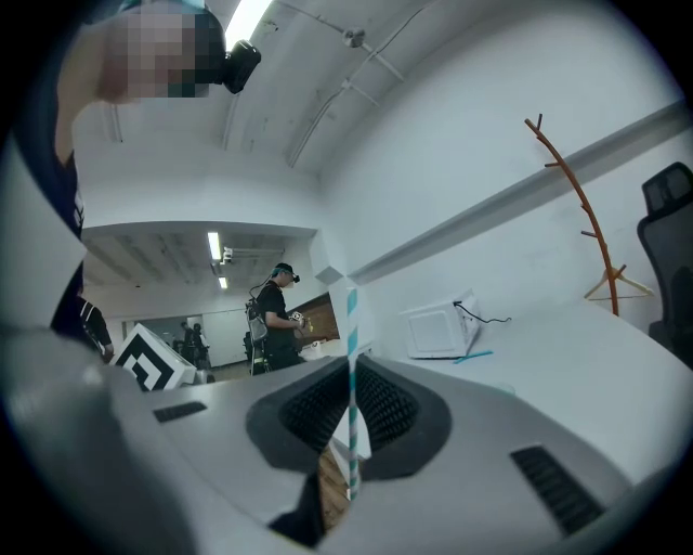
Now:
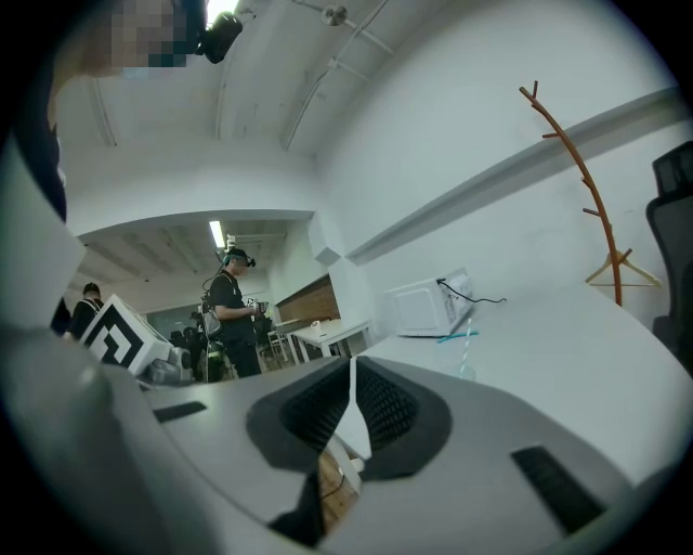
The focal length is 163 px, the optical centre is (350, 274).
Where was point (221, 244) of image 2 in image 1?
[217, 256]
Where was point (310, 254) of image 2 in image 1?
[310, 272]
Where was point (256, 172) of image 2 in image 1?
[261, 187]
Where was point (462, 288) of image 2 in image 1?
[474, 310]
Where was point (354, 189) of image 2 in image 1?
[359, 209]
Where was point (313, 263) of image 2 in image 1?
[312, 282]
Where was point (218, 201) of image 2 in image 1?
[221, 212]
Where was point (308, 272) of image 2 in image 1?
[305, 290]
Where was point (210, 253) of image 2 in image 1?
[205, 264]
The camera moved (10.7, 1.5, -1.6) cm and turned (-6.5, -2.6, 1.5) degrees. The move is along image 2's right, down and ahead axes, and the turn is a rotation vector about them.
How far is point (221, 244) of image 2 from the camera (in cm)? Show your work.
In image 1: (217, 256)
Lens distortion: too large to triangulate
Depth ≈ 305.7 cm
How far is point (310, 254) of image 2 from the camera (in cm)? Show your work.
In image 1: (310, 272)
Lens distortion: small
Corrected for the turn = (310, 272) rotated by (6.5, 2.6, -1.5) degrees = (317, 254)
Parallax in x = 317 - 310 = 7 px, too small to triangulate
Depth ≈ 281.2 cm
